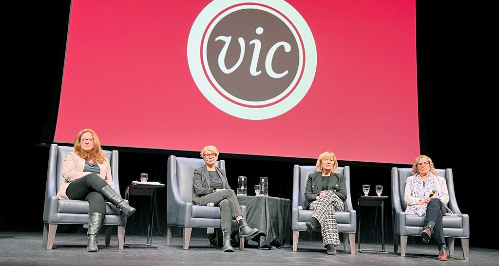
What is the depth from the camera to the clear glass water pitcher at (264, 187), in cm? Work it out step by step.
Edges: (263, 176), (264, 195)
Physical span across the view: about 17.8 cm
Apparent span = sqrt((264 - 263)^2 + (195 - 176)^2) = 19 px
Focal length: about 500 px
Distance = focal length * physical span / apparent span = 500 * 17.8 / 19 = 468.4 cm
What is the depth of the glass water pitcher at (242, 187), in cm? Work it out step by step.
Edges: (241, 176), (241, 195)
Physical span across the view: about 18.3 cm
Apparent span = 195 - 176 = 19 px
Distance = focal length * physical span / apparent span = 500 * 18.3 / 19 = 481.6 cm
